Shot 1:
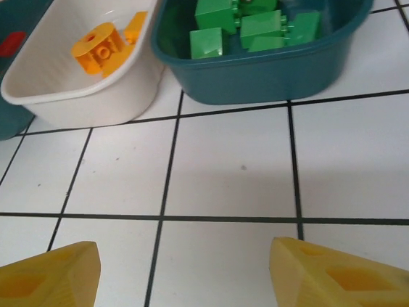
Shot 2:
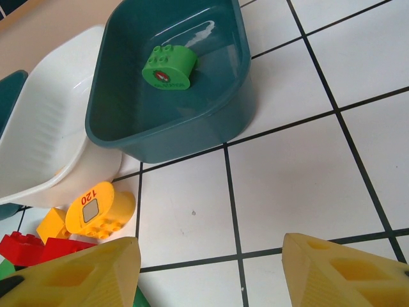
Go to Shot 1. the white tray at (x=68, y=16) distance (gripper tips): 0.388 m
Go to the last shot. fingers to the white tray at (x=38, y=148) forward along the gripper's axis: 0.253 m
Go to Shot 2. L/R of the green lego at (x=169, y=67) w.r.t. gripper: left
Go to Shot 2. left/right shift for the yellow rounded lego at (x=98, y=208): 0.101 m to the left
